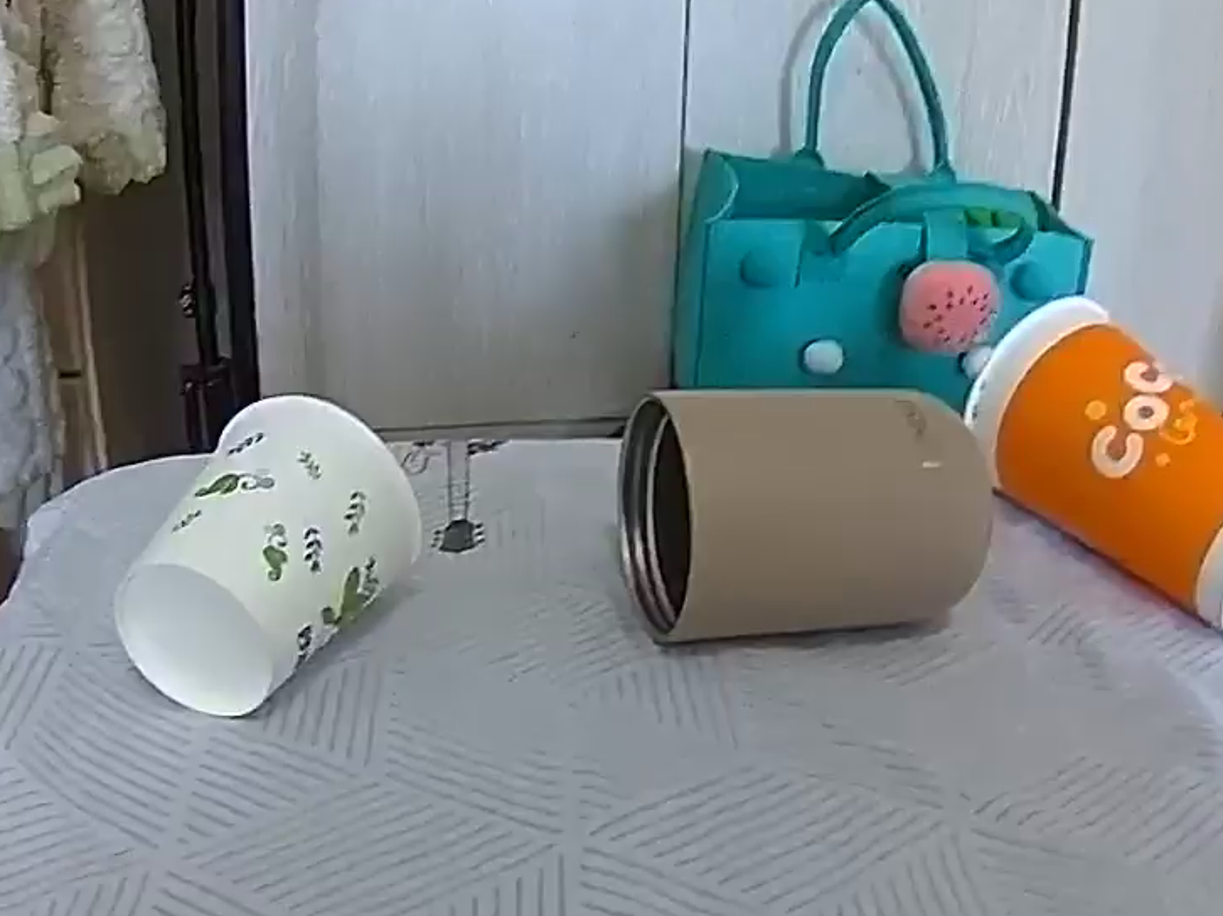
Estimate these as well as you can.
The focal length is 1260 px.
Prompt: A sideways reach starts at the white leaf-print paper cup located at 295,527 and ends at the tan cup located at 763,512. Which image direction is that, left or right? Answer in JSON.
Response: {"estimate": "right"}

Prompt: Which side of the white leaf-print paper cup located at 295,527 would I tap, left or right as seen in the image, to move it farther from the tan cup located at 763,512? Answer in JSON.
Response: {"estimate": "right"}

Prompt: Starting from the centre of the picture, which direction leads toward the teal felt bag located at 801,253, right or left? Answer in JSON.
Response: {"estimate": "right"}

